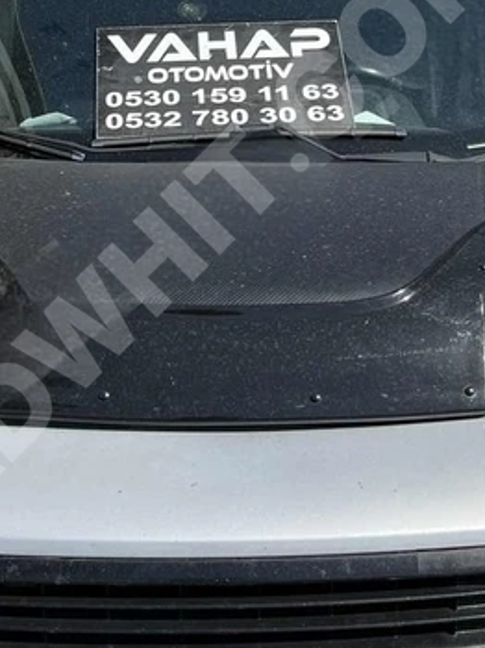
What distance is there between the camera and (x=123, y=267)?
2336 millimetres

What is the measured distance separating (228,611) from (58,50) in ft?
5.20

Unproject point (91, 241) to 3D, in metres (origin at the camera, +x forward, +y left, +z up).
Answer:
(2.39, 0.29, 0.16)

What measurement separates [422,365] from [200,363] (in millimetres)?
383

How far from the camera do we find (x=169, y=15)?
308 cm

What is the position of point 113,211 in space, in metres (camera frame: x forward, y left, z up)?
(2.48, 0.26, 0.22)

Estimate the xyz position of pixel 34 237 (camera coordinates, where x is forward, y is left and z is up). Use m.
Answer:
(2.40, 0.40, 0.17)

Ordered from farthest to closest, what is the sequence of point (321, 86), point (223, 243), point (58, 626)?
point (321, 86) → point (223, 243) → point (58, 626)

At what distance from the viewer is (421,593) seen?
2.01m

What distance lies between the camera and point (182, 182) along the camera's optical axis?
8.50 feet

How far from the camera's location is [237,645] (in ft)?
6.59

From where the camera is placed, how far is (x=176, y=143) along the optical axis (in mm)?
2754

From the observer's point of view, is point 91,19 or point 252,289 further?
point 91,19

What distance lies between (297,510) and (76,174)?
0.98 m

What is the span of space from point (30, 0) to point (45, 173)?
73 centimetres

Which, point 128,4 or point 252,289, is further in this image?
point 128,4

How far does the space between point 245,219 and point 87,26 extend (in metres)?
0.89

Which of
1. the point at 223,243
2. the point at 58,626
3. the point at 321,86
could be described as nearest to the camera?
the point at 58,626

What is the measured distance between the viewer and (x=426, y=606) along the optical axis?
6.62 ft

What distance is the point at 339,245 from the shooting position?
7.84ft

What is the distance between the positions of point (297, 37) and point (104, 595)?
1.56 meters

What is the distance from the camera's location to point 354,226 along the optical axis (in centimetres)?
244

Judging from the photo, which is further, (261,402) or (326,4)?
(326,4)
